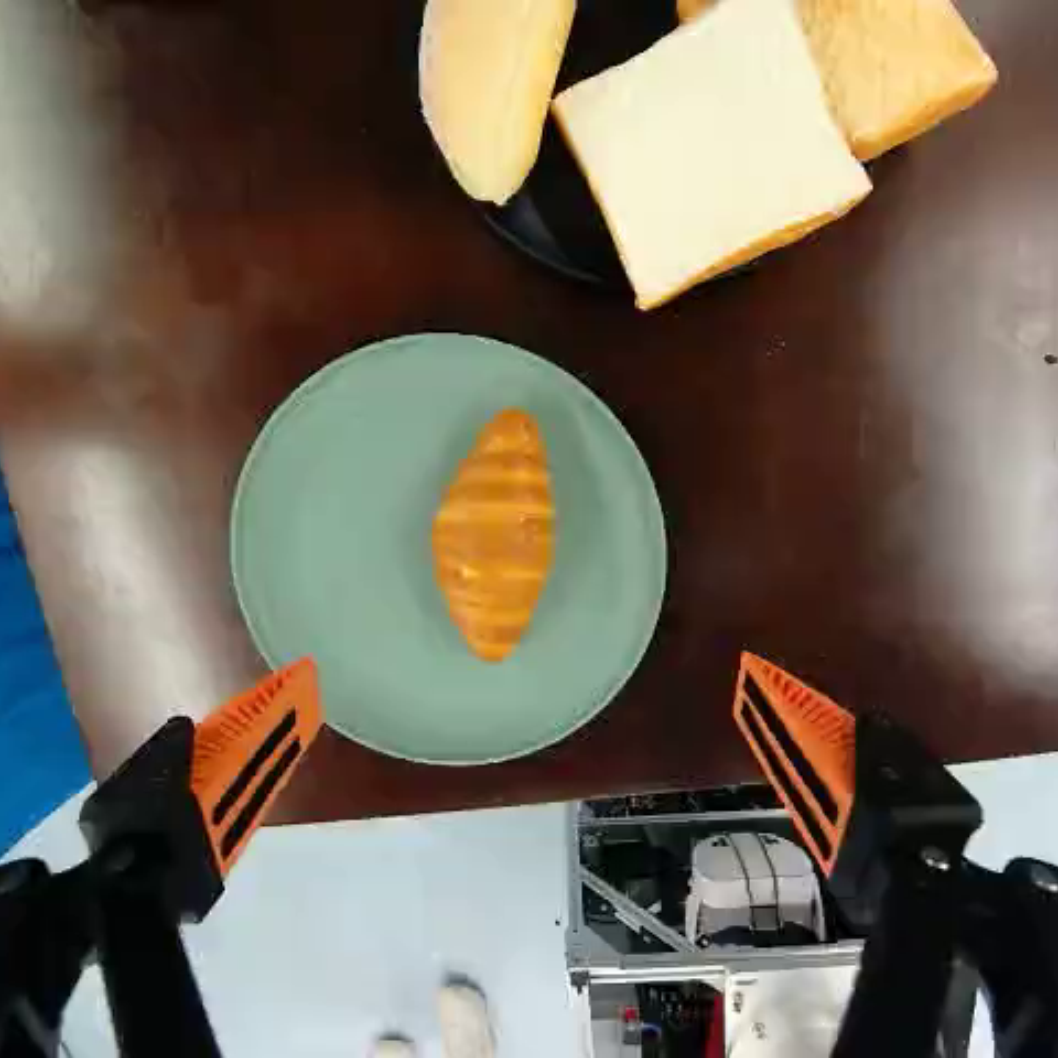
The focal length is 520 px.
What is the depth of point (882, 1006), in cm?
7.9
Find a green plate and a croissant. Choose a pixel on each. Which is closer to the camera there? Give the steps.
Green plate: at (327, 598), depth ≈ 32.4 cm
Croissant: at (494, 538), depth ≈ 27.4 cm
Compare the depths: 27.4 < 32.4
Closer: croissant
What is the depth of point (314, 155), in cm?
28.5
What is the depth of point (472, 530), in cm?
27.5
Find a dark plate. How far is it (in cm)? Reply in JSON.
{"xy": [545, 236], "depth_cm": 28.0}
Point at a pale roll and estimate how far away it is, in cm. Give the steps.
Location: (494, 89)
Opposite edges: (422, 102), (549, 102)
Size in pixels = 549 − 422 = 127 px
Actual size ≈ 5.9 cm
Depth = focal length × actual size ÷ size in pixels = 520 × 5.9 ÷ 127 = 24.2 cm
